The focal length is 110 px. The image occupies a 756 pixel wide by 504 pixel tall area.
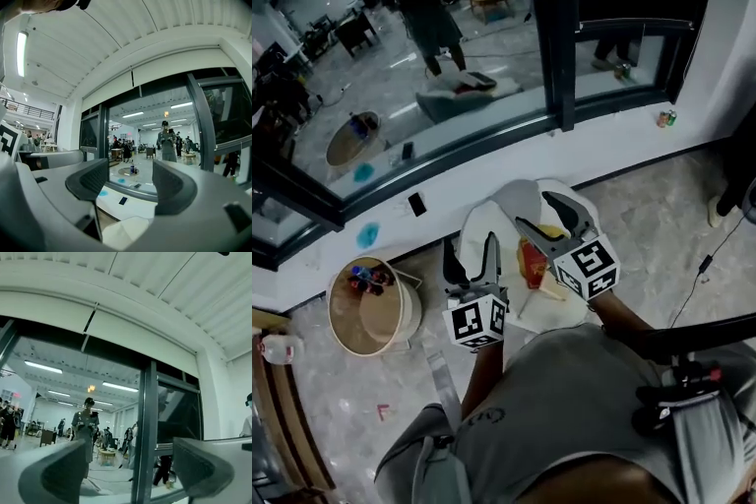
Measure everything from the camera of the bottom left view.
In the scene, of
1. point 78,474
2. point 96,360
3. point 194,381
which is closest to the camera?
point 78,474

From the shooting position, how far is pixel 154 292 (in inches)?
49.77

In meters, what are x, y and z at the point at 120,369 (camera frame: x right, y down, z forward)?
(-0.169, -0.253, 3.156)

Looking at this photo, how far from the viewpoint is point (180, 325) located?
1418mm

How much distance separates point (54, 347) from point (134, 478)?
301.7cm

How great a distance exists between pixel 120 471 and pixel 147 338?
346.3 centimetres

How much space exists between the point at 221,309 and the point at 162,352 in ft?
3.922

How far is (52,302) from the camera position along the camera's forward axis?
1.014 metres

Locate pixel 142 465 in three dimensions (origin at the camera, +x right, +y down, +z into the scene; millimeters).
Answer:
(151, 827, 872)

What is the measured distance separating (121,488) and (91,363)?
311.1 centimetres

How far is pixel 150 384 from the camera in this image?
118.9 cm

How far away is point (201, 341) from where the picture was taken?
1.577 metres

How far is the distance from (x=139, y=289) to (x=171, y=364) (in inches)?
42.21

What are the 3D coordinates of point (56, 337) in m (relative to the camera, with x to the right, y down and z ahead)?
(-0.833, -0.498, 1.193)

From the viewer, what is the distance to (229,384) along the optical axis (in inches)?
64.24

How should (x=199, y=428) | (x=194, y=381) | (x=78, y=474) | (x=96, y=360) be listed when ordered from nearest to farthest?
(x=78, y=474) → (x=199, y=428) → (x=194, y=381) → (x=96, y=360)

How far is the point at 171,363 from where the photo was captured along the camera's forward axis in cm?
136.6

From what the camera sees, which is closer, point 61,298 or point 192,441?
point 192,441

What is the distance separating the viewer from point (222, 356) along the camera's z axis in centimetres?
184.1

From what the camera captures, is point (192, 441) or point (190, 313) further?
point (190, 313)

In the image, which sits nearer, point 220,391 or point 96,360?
point 220,391

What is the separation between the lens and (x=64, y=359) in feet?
9.637

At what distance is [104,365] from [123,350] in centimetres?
164.9
